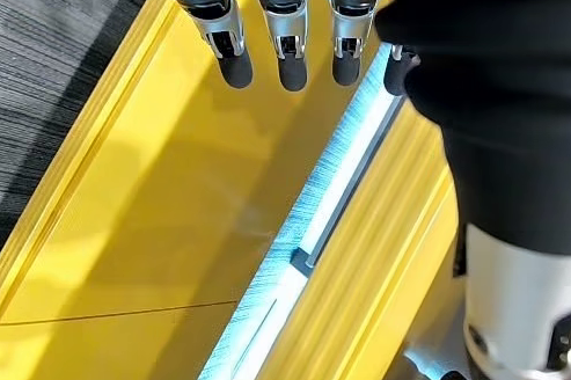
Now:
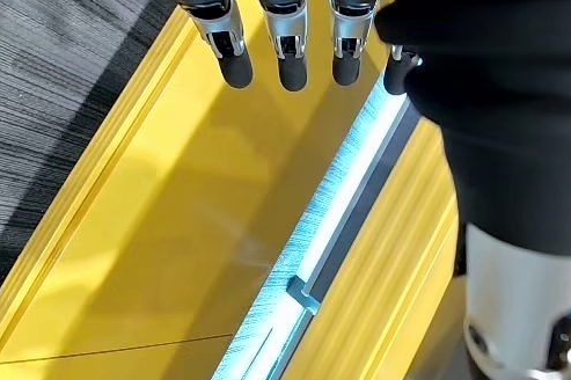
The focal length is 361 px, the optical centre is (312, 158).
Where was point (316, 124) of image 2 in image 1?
[319, 92]
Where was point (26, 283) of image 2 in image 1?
[25, 246]
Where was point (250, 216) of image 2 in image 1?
[252, 184]
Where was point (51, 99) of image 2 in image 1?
[45, 62]
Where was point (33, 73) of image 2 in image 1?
[25, 35]
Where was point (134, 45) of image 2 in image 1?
[129, 7]
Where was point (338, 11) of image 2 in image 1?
on the gripper
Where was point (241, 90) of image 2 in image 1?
hidden
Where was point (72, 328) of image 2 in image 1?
[75, 292]
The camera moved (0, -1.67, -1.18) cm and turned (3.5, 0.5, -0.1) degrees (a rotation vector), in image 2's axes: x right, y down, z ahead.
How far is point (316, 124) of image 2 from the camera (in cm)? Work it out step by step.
Same point in image 1: (319, 92)
Lens distortion: small
With the camera's turn undone = (319, 92) rotated by (-3.5, -0.5, 0.1) degrees = (316, 115)
Shift in y = 115 − 124 = -9 px, too small to triangulate
Depth by eye ≈ 67.1 cm
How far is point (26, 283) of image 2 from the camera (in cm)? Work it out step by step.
Same point in image 1: (25, 246)
Lens distortion: small
With the camera's turn undone = (25, 246) rotated by (-3.5, -0.5, 0.1) degrees = (15, 270)
Shift in y = 270 − 283 = -13 px
Pixels from centre = 270 − 158 = 112 px
Depth = (focal length × move down − pixels from centre × move ahead) ÷ shift = (361 × (-1.67) − 112 × (-1.18)) ÷ (-13) = (-602.87 − (-132.16)) ÷ (-13) = -470.71 ÷ (-13) = 36.2 cm
